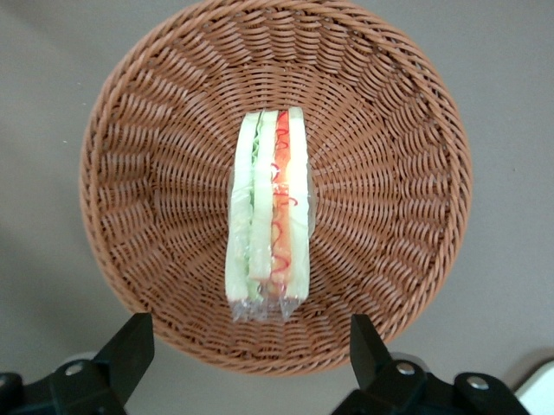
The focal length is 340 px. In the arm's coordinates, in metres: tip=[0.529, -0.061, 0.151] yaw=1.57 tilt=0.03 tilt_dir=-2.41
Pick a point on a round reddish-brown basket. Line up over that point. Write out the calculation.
Round reddish-brown basket: pixel (387, 143)
Spot straight below the gripper: (258, 300)
Error right in the picture ≈ 0.103 m
Error up in the picture ≈ 0.091 m
Picture right, in the arm's axes = (cos(yaw), sin(yaw)) = (cos(1.57), sin(1.57)) = (0.001, 1.000)
Picture up, in the arm's axes = (-sin(yaw), cos(yaw)) = (-1.000, 0.001)
Move = error right * picture right + error up * picture up = 0.103 * (0.001, 1.000) + 0.091 * (-1.000, 0.001) = (-0.091, 0.103) m
Target = tip + move = (0.529, -0.061) + (-0.091, 0.103) = (0.438, 0.042) m
Length of the move = sqrt((-0.091)^2 + 0.103^2) = 0.137 m
Lined up before the move (within 0.02 m)? 0.137 >= 0.02, so no
